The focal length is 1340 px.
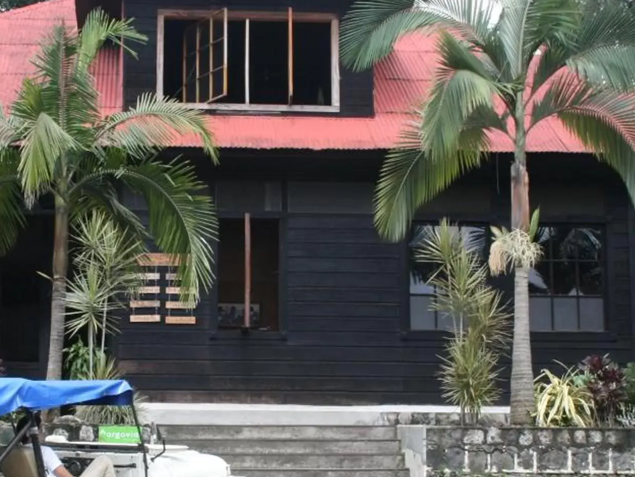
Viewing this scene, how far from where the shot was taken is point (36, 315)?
21132 mm

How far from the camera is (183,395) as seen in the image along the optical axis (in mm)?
17973

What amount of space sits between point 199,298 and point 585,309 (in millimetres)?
5725

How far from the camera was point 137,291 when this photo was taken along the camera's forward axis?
17.5m

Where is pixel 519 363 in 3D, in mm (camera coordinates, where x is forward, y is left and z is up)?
(15004, -2216, -1379)

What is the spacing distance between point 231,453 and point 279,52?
8276mm

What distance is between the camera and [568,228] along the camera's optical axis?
19887 millimetres

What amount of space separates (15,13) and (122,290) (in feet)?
30.2

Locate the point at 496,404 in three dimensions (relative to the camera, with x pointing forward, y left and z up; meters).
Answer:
(18.81, -2.47, -2.30)

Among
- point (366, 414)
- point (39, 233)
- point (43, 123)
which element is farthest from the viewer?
point (39, 233)

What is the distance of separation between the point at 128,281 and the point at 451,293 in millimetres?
3926

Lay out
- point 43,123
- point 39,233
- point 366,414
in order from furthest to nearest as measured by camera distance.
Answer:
1. point 39,233
2. point 366,414
3. point 43,123

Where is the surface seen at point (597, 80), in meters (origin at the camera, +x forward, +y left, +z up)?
(15.15, -3.04, 1.72)

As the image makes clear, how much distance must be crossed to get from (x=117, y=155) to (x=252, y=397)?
476cm

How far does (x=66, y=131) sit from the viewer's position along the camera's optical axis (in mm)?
14491

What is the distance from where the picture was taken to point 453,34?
52.3 ft

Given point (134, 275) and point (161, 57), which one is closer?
point (134, 275)

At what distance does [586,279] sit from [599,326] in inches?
27.4

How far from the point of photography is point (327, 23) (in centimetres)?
1993

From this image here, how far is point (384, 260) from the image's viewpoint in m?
18.8

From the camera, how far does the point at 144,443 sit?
10.1 meters

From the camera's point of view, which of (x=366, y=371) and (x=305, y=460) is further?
(x=366, y=371)

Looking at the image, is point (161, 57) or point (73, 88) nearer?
point (73, 88)
